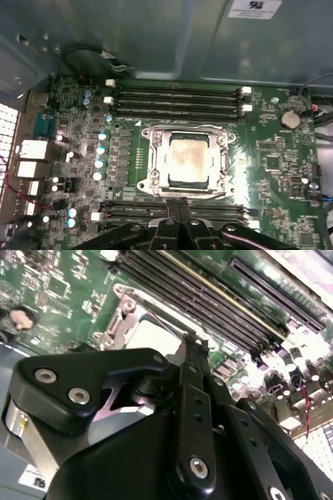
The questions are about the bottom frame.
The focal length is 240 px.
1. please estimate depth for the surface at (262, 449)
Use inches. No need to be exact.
3 in.
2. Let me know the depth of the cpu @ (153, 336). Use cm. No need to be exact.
About 20 cm.
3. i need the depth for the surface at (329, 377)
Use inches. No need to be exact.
The depth is 8 in.
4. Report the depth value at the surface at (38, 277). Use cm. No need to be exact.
Close to 19 cm.
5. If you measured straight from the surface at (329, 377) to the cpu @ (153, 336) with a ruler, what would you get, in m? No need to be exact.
Just about 0.16 m.
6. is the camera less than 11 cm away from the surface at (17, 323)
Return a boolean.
False
